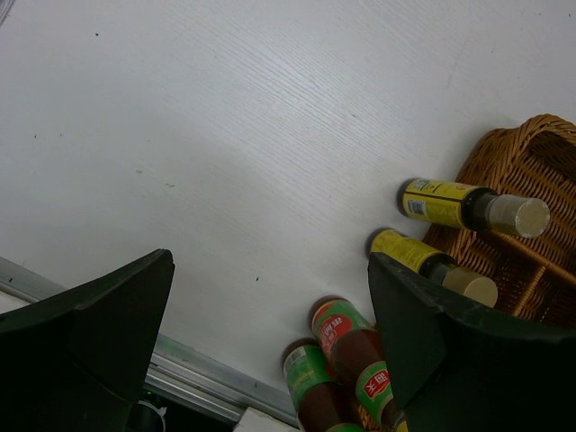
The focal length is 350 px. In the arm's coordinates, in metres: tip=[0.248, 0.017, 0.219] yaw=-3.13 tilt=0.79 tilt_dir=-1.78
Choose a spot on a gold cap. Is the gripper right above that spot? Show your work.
Gold cap: pixel (463, 281)
Where the gripper would land: (233, 211)
Gap right in the picture ≈ 0.147 m
Gap up in the picture ≈ -0.038 m
Picture right, in the arm's axes = (cos(yaw), sin(yaw)) = (cos(-3.13), sin(-3.13)) = (-1.000, -0.012)
Picture up, in the arm's axes = (-sin(yaw), cos(yaw)) = (0.012, -1.000)
Move = gap right × picture right + gap up × picture up = 0.147 × (-1.000, -0.012) + (-0.038) × (0.012, -1.000) = (-0.147, 0.036) m
New position = tip + move = (0.248, 0.017) + (-0.147, 0.036) = (0.101, 0.053) m
Distance to move = √((-0.147)² + 0.036²) = 0.151 m
Lined up (within 0.02 m)? 0.151 ≥ 0.02, so no
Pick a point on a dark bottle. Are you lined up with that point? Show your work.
Dark bottle: pixel (445, 202)
Where the gripper would land: (233, 211)
Gap right in the picture ≈ 0.175 m
Gap up in the picture ≈ 0.012 m
Picture right, in the arm's axes = (cos(yaw), sin(yaw)) = (cos(-3.13), sin(-3.13)) = (-1.000, -0.012)
Picture up, in the arm's axes = (-sin(yaw), cos(yaw)) = (0.012, -1.000)
Move = gap right × picture right + gap up × picture up = 0.175 × (-1.000, -0.012) + 0.012 × (0.012, -1.000) = (-0.175, -0.014) m
New position = tip + move = (0.248, 0.017) + (-0.175, -0.014) = (0.073, 0.003) m
Distance to move = √((-0.175)² + (-0.014)²) = 0.176 m
Lined up (within 0.02 m)? 0.176 ≥ 0.02, so no
